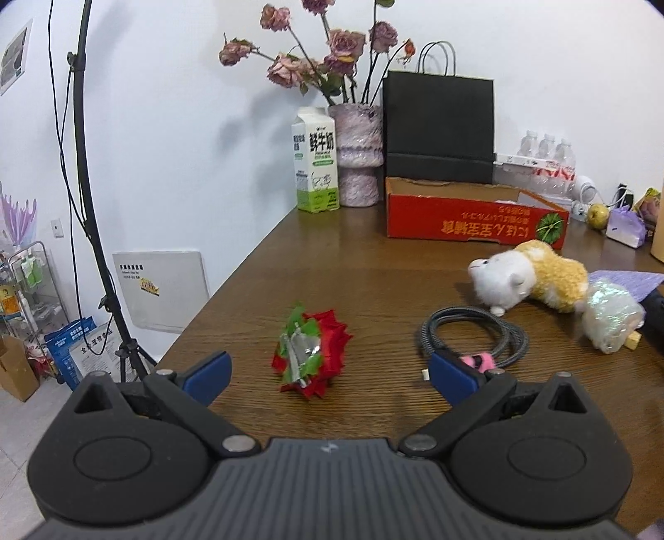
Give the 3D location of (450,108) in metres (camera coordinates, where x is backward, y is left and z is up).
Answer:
(-0.579, -0.268, 0.375)

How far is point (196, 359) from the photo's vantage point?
0.230 m

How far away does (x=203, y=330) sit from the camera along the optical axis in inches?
10.58

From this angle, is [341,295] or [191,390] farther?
[341,295]

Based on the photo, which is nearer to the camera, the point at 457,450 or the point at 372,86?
the point at 457,450

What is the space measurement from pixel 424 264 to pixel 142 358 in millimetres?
821

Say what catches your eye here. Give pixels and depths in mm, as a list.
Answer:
- white-and-green milk carton (316, 160): 622 mm

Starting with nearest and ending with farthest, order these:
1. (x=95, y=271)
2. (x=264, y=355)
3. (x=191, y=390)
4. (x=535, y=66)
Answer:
(x=191, y=390) < (x=264, y=355) < (x=535, y=66) < (x=95, y=271)

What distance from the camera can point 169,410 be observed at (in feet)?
0.230

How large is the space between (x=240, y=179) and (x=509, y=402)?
0.862 meters

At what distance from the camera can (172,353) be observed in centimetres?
23.7

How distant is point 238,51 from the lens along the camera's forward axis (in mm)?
511

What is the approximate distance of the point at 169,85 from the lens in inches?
28.03

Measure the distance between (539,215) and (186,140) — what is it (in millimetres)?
906

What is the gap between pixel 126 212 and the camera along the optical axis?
90.4cm

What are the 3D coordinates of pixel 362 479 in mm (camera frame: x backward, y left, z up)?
(-49, -6, -38)

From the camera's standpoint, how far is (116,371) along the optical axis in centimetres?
104.6

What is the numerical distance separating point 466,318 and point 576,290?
0.123 metres
